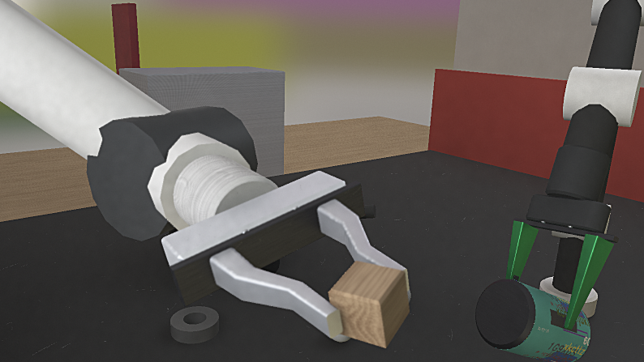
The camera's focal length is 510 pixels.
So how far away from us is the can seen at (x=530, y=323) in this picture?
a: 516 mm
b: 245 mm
a: 516 mm
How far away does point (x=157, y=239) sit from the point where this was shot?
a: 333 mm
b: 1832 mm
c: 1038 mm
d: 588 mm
c: 1038 mm
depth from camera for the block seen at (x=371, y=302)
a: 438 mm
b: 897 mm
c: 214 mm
c: 214 mm
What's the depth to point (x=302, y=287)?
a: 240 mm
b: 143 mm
a: 240 mm
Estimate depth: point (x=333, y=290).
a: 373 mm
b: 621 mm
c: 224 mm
c: 224 mm
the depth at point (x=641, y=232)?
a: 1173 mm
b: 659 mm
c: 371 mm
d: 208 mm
a: 1173 mm
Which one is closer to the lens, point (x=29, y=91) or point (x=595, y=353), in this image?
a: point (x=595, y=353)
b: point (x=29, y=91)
b: point (x=29, y=91)
